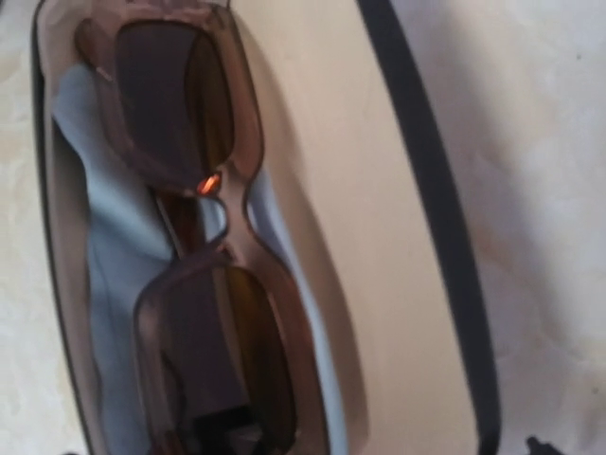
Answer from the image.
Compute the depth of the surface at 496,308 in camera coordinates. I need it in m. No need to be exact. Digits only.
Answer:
0.13
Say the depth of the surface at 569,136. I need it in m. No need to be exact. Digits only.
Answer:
0.13
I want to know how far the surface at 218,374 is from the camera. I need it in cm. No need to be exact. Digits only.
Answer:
12
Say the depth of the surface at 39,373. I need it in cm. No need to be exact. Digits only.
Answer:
16
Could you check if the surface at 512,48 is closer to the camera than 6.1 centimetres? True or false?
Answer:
False
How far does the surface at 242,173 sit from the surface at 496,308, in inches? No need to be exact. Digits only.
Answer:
3
